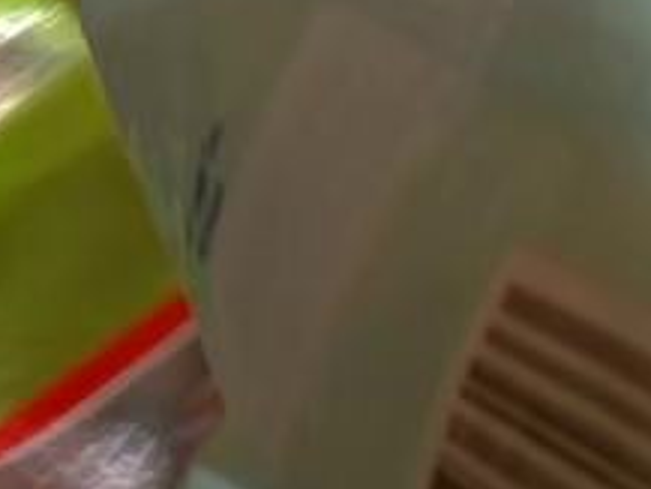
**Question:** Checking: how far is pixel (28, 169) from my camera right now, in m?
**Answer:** about 0.240 m

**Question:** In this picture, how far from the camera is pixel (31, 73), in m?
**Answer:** about 0.241 m

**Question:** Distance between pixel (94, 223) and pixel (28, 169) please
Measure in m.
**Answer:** about 0.020 m

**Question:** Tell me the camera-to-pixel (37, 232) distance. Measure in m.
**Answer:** about 0.237 m

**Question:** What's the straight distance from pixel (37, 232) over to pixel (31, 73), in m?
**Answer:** about 0.037 m

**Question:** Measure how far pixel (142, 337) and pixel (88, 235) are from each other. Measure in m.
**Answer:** about 0.026 m

